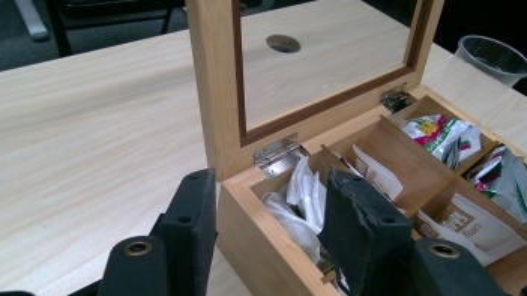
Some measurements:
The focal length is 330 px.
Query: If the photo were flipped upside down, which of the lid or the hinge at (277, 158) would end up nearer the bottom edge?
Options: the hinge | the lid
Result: the lid
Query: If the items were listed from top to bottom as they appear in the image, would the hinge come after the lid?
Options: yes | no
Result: yes
